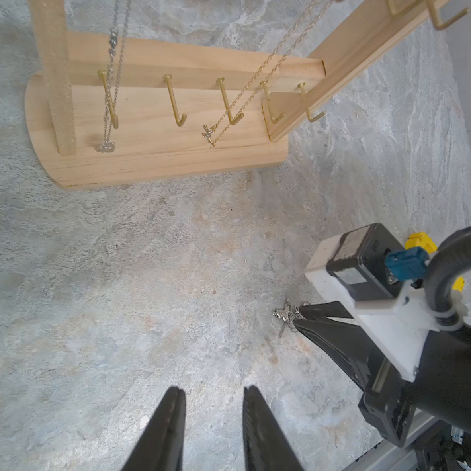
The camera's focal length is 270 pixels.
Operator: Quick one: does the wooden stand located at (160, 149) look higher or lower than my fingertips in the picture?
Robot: Higher.
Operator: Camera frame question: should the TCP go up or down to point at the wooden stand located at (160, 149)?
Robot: Up.
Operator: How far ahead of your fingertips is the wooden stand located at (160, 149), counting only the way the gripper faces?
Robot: 0.19 m.
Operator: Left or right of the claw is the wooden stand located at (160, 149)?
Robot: Left.
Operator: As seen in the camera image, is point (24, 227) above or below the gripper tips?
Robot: Above.
